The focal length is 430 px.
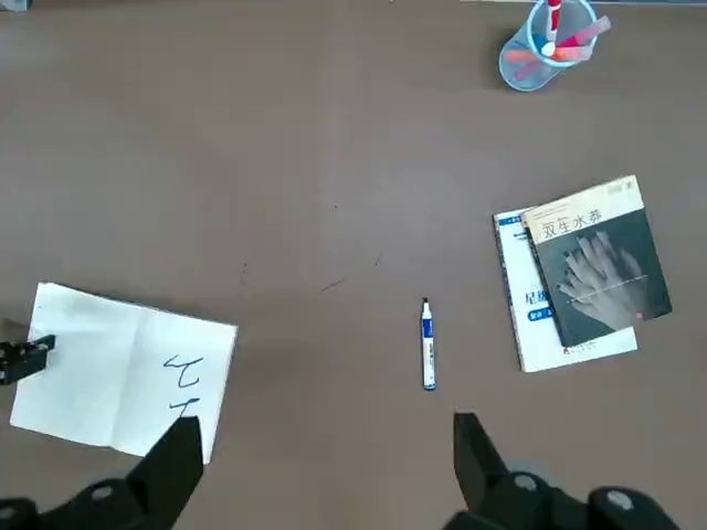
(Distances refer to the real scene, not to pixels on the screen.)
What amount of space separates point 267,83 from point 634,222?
0.560m

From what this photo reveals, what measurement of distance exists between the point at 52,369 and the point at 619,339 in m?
0.834

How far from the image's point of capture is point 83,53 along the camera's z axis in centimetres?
60.4

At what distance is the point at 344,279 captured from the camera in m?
0.626

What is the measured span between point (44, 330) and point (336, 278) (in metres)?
0.428

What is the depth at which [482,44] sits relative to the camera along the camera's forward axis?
0.617 m

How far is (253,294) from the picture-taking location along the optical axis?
623 mm

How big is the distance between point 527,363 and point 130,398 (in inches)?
22.96

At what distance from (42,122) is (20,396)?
398 millimetres

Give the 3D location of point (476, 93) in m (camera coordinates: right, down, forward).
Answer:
(0.177, -0.253, 0.619)

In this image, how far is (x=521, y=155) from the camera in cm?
62.5

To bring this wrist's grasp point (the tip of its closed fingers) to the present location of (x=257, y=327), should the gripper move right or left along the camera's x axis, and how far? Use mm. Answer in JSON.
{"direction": "left", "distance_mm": 133}

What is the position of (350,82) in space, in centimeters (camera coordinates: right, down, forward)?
(-0.6, -26.6, 61.4)

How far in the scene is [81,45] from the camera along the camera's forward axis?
603 mm

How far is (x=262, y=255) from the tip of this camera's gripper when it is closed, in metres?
0.488

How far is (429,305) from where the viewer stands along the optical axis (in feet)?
2.071

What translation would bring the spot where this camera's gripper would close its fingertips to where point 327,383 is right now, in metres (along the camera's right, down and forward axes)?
(-0.032, 0.118, 0.477)

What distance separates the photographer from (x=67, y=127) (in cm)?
60.7

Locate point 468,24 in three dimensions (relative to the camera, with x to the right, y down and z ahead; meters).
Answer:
(0.165, -0.351, 0.615)

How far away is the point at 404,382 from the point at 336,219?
0.262 metres

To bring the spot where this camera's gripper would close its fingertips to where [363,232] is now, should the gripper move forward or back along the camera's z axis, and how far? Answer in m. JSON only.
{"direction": "forward", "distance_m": 0.468}

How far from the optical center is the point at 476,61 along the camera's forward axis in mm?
617
